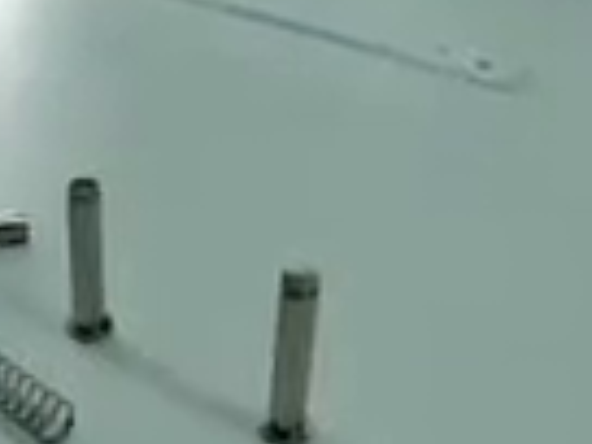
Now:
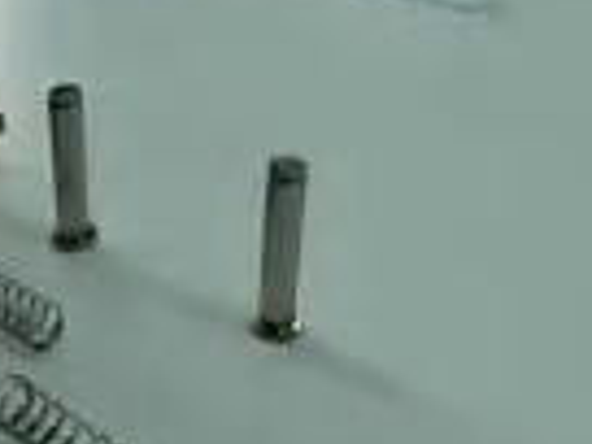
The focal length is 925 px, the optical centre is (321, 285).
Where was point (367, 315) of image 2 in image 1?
[375, 406]
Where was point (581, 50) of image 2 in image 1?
out of view
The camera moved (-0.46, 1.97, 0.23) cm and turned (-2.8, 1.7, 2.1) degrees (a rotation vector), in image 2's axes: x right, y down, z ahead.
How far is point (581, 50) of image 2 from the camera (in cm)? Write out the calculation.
In image 1: out of view, so can't triangulate
Depth ≈ 54.3 cm
